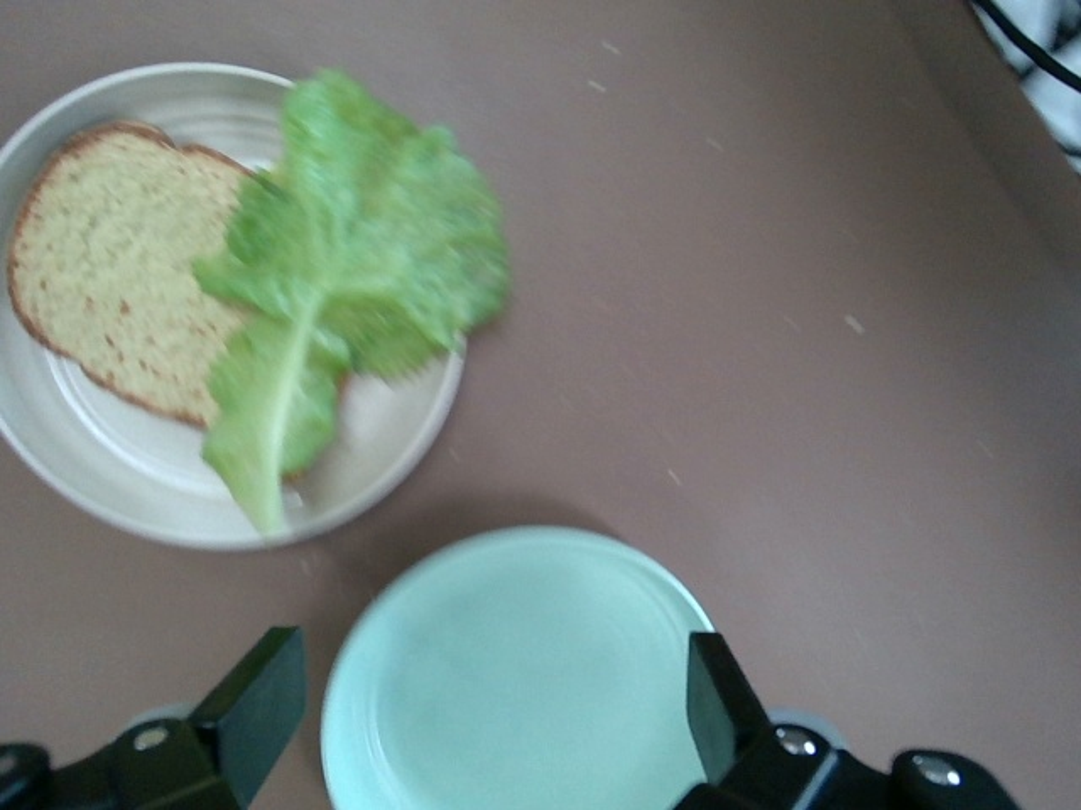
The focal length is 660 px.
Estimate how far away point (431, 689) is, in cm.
32.0
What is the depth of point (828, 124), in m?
0.33
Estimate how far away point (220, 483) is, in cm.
29.2
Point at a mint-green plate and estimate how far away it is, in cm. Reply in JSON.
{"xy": [524, 682], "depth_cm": 32.7}
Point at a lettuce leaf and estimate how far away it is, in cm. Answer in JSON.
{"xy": [347, 279], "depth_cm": 25.3}
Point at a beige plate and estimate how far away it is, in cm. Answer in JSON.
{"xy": [103, 473], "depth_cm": 27.8}
